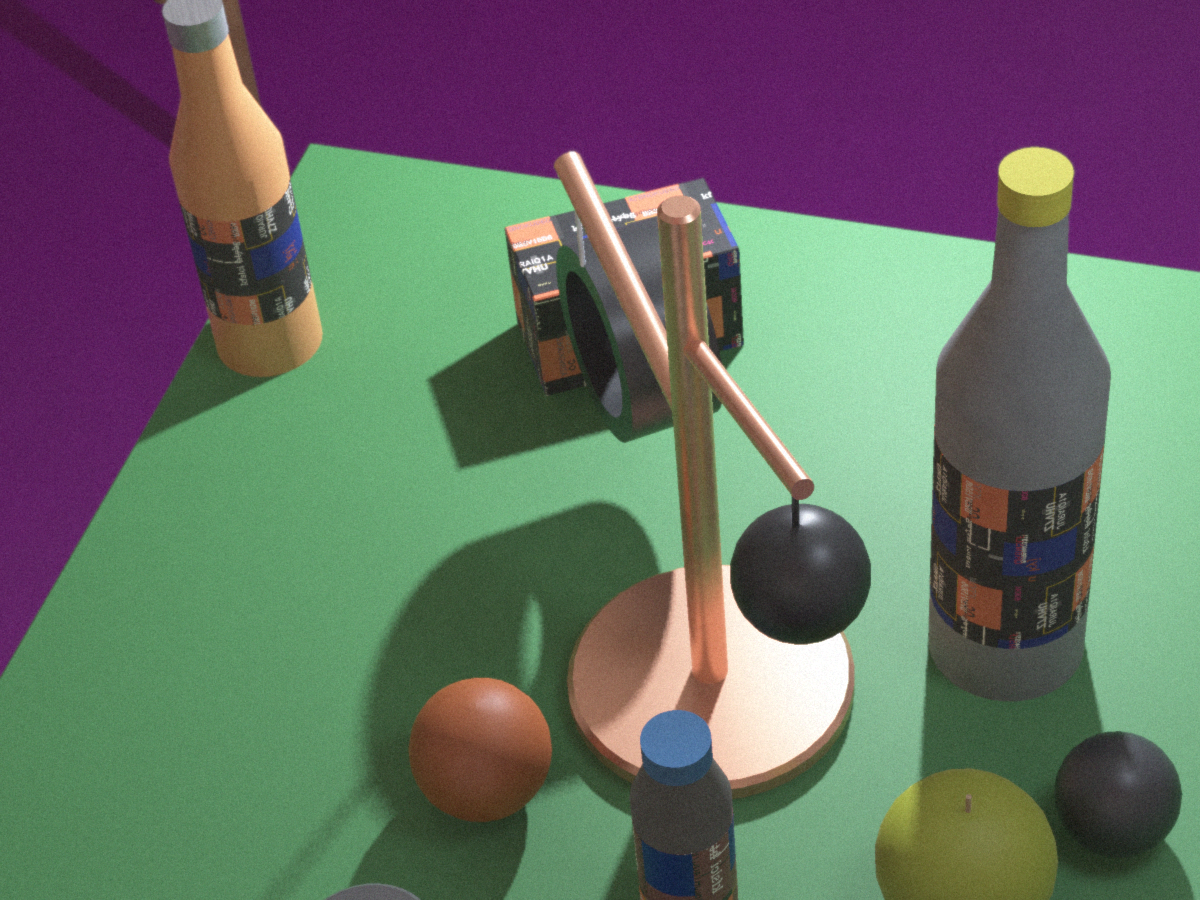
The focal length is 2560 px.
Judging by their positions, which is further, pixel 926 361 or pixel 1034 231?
pixel 926 361

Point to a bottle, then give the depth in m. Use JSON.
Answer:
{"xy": [682, 813], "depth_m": 1.077}

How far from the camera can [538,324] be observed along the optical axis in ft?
4.46

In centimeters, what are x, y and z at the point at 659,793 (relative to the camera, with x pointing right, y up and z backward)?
(2.5, -14.4, -107.6)

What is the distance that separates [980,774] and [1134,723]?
5.12 inches

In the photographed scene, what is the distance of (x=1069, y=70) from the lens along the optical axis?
257.4 cm

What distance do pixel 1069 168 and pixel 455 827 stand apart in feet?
1.39

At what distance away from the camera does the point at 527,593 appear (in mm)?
1302

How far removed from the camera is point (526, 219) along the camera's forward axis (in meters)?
1.50

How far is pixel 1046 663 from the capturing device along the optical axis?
3.988 ft

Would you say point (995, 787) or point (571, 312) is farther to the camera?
point (571, 312)

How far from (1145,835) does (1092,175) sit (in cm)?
141.6

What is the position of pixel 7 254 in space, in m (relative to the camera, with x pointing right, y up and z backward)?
(-0.579, 0.191, -2.500)

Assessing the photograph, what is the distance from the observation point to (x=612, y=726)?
4.010 ft

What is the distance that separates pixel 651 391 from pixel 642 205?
19.3 cm

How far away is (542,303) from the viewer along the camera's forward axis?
4.426ft

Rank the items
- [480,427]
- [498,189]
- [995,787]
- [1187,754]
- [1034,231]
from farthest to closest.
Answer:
1. [498,189]
2. [480,427]
3. [1187,754]
4. [995,787]
5. [1034,231]

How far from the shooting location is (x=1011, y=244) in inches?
41.55
